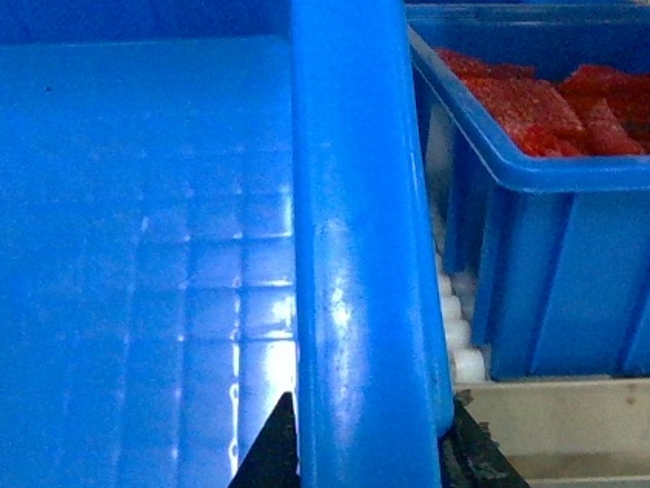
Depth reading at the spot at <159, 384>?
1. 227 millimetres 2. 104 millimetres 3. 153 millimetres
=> 1
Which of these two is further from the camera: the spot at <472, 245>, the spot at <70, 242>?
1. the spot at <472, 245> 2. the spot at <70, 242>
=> 1
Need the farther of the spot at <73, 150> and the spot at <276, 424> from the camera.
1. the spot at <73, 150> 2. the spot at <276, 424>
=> 1
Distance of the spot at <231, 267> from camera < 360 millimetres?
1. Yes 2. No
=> 1
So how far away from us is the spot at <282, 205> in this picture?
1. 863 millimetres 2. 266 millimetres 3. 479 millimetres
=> 2
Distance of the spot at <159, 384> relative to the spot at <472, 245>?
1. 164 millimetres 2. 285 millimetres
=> 2
